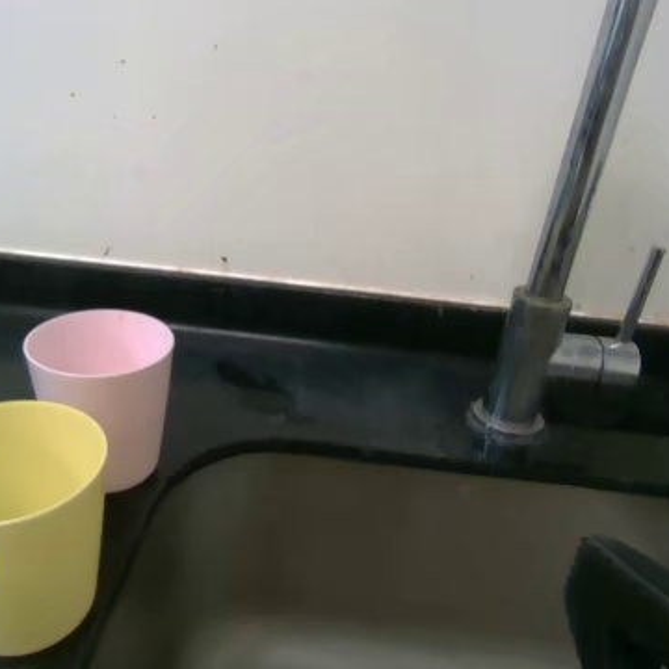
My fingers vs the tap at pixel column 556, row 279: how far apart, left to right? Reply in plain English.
Measured left/right from the fingertips, the tap at pixel column 556, row 279 sits 0.159 metres to the right.
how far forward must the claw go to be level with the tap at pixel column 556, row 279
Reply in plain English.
The gripper's remaining advance to be level with the tap at pixel column 556, row 279 is 0.285 metres.
